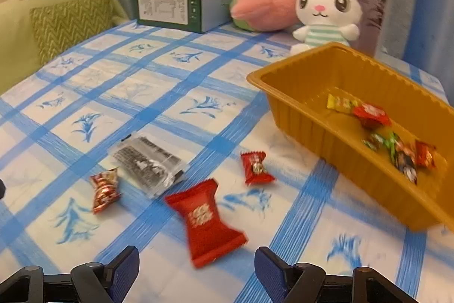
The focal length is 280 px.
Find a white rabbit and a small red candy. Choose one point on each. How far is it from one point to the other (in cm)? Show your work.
White rabbit: at (328, 11), depth ≈ 35.7 cm
Small red candy: at (210, 237), depth ≈ 22.0 cm
Difference in the image plane ≈ 38.6 cm
Depth difference = 35.7 - 22.0 = 13.7 cm
Distance = sqrt(difference in the image plane^2 + depth difference^2) = sqrt(38.6^2 + 13.7^2) = 41.0 cm
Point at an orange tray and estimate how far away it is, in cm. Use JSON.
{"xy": [297, 84], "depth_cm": 33.4}
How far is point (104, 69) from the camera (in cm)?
46.8
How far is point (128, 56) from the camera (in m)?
0.488
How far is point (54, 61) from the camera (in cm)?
52.2
